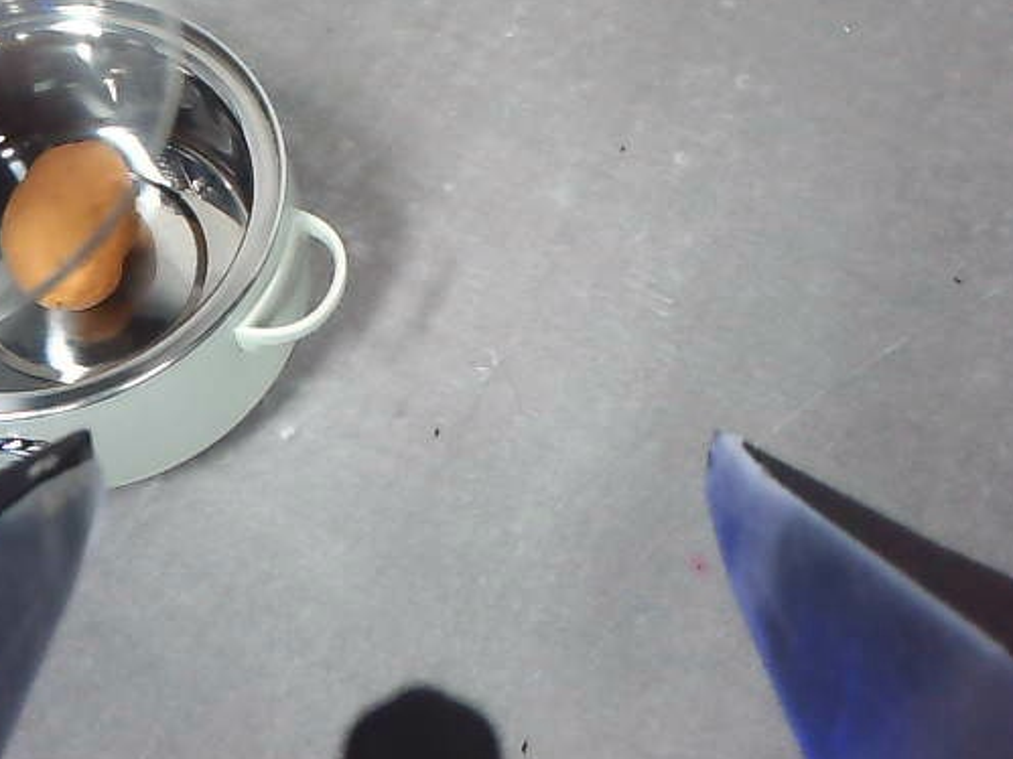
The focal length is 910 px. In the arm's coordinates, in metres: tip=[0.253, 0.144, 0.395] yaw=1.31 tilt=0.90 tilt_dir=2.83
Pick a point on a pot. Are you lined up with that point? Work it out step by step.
Pot: at (216, 400)
Going straight down, the gripper lands at: (349, 707)
Gap right in the picture ~ -0.073 m
Gap up in the picture ~ 0.131 m
Picture right, in the arm's axes = (cos(yaw), sin(yaw)) = (cos(1.31), sin(1.31)) = (0.258, 0.966)
Picture up, in the arm's axes = (-sin(yaw), cos(yaw)) = (-0.966, 0.258)
Move = gap right * picture right + gap up * picture up = -0.073 * (0.258, 0.966) + 0.131 * (-0.966, 0.258) = (-0.145, -0.037) m
Goal = tip + move = (0.253, 0.144) + (-0.145, -0.037) = (0.108, 0.107) m
Length of the move = sqrt((-0.145)**2 + (-0.037)**2) = 0.150 m
Lined up (within 0.02 m)? 0.150 >= 0.02, so no
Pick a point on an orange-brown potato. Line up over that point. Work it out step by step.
Orange-brown potato: at (68, 224)
Going straight down, the gripper lands at: (349, 707)
Gap right in the picture ~ -0.152 m
Gap up in the picture ~ 0.208 m
Picture right, in the arm's axes = (cos(yaw), sin(yaw)) = (cos(1.31), sin(1.31)) = (0.258, 0.966)
Picture up, in the arm's axes = (-sin(yaw), cos(yaw)) = (-0.966, 0.258)
Move = gap right * picture right + gap up * picture up = -0.152 * (0.258, 0.966) + 0.208 * (-0.966, 0.258) = (-0.240, -0.093) m
Goal = tip + move = (0.253, 0.144) + (-0.240, -0.093) = (0.013, 0.051) m
Length of the move = sqrt((-0.240)**2 + (-0.093)**2) = 0.257 m
Lined up before the move (within 0.02 m)? 0.257 >= 0.02, so no
